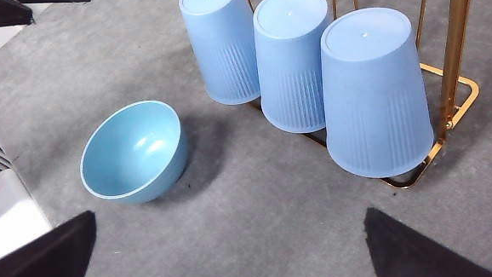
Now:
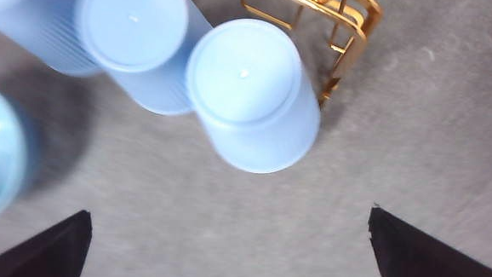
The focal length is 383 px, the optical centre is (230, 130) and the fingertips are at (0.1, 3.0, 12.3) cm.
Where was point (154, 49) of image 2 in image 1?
[298, 27]
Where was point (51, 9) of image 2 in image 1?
[234, 29]
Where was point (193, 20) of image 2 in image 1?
[329, 15]
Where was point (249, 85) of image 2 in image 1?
[368, 41]
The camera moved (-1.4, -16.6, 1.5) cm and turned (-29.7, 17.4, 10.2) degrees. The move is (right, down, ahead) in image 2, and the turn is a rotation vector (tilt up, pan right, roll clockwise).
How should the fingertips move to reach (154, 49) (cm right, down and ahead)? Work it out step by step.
Same point in image 1: (298, 27)
Lens distortion: small
Corrected for the turn = (298, 27) rotated by (29.7, -17.4, -10.2) degrees = (132, -254)
Shift in y = -254 - 49 = -303 px
Pixels from centre = -254 - 130 = -384 px
Depth = (focal length × move down - pixels from centre × move ahead) / shift = (383 × (-16.6) - (-384) × 1.5) / (-303) = (-6357.8 - (-576)) / (-303) = -5781.8 / (-303) = 19.1 cm
Right of the camera = (x - centre x) × depth / focal length = (154 - 230) × 19.1 / 383 = -3.8 cm
Down from the camera = (y - centre y) × depth / focal length = (49 - 130) × 19.1 / 383 = -4.0 cm
Offset = (right, down, depth) - fingertips = (-3.8, -4.0, 19.1) - (0.1, 3.0, 12.3) = (-3.9, -7.0, 6.8) cm
Between the fingers? no
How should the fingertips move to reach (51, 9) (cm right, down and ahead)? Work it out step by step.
Same point in image 1: (234, 29)
Lens distortion: small
Corrected for the turn = (234, 29) rotated by (29.7, -17.4, -10.2) degrees = (41, -250)
Shift in y = -250 - 9 = -259 px
Pixels from centre = -250 - 130 = -380 px
Depth = (focal length × move down - pixels from centre × move ahead) / shift = (383 × (-16.6) - (-380) × 1.5) / (-259) = (-6357.8 - (-570)) / (-259) = -5787.8 / (-259) = 22.3 cm
Right of the camera = (x - centre x) × depth / focal length = (51 - 230) × 22.3 / 383 = -10.4 cm
Down from the camera = (y - centre y) × depth / focal length = (9 - 130) × 22.3 / 383 = -7.0 cm
Offset = (right, down, depth) - fingertips = (-10.4, -7.0, 22.3) - (0.1, 3.0, 12.3) = (-10.5, -10.0, 10.0) cm
Between the fingers? no
